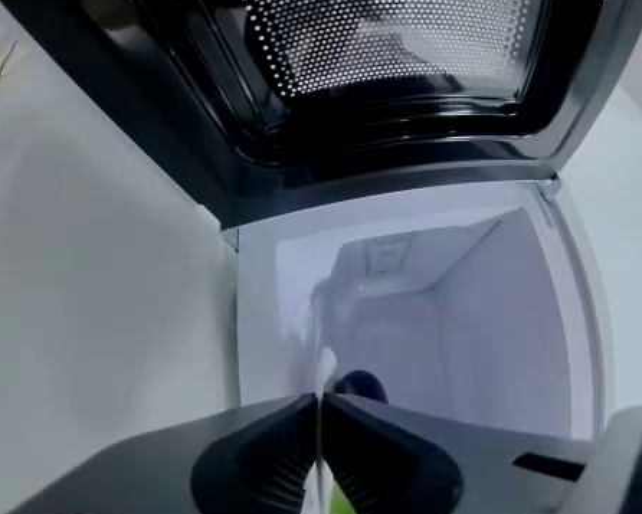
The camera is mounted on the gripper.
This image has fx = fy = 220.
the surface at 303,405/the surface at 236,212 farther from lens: The surface at 236,212
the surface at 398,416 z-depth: 66 mm
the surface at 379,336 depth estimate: 351 mm
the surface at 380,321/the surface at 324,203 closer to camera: The surface at 324,203
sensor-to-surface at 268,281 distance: 137 mm
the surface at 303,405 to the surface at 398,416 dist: 42 mm
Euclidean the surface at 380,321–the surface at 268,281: 279 mm
